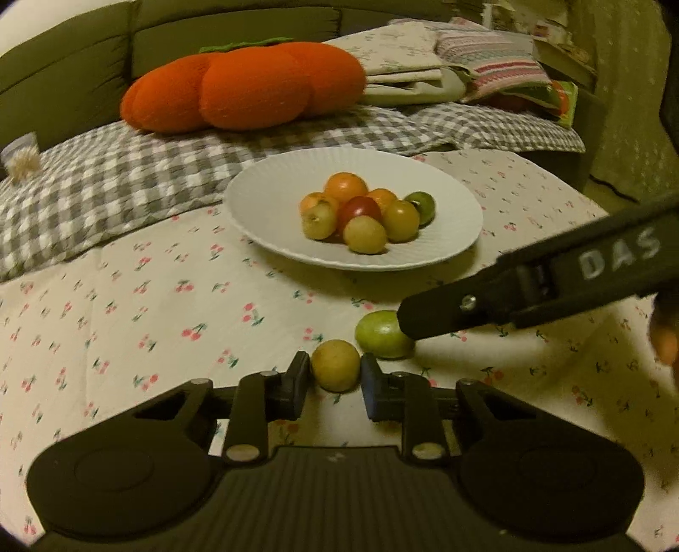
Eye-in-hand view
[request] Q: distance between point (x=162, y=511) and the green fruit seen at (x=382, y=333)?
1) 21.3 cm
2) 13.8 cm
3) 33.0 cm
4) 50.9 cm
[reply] 2
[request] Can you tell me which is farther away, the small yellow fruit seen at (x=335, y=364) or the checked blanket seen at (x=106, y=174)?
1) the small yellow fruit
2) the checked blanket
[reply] 2
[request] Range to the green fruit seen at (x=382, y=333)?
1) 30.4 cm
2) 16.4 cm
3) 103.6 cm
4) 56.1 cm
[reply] 2
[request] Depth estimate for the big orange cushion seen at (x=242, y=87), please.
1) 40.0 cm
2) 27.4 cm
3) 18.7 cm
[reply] 2
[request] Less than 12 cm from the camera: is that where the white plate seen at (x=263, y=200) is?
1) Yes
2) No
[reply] 2
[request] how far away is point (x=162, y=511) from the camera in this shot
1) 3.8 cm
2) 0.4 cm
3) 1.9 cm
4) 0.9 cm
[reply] 1
